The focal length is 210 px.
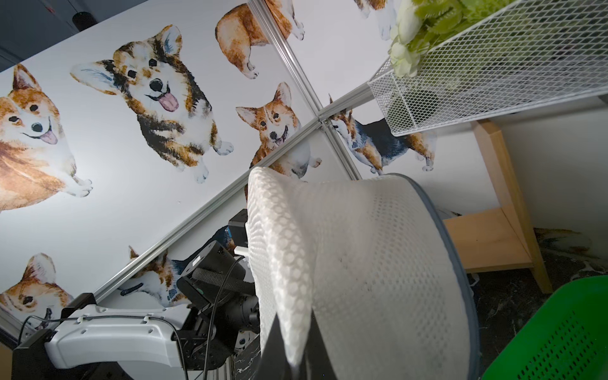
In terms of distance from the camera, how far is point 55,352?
1.023ft

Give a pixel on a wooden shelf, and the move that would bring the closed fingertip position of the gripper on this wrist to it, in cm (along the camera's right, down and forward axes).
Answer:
(493, 243), offset (38.2, 4.1, 31.3)

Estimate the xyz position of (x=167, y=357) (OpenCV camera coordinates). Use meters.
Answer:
(-0.191, 0.231, 0.318)

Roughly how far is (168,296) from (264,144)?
1.795 feet

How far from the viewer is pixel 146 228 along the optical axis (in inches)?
24.73

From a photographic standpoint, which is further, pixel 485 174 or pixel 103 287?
pixel 103 287

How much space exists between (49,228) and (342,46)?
883 mm

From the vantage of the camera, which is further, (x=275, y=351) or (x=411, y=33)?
(x=411, y=33)

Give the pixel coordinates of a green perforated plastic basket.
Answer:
[559,335]

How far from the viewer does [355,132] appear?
71.1 centimetres

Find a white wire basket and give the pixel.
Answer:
[493, 82]

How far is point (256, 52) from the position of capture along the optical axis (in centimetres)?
71.0

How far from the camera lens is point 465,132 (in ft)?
1.450

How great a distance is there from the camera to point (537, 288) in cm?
37.9

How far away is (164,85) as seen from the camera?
2.047ft

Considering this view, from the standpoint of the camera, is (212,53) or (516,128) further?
(212,53)

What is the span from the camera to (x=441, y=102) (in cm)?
30.9

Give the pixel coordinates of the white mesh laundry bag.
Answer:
(378, 270)

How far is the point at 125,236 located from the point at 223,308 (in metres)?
0.486

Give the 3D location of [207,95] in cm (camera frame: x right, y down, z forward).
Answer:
(-27.4, -28.4, 66.6)

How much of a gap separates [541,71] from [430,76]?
105mm
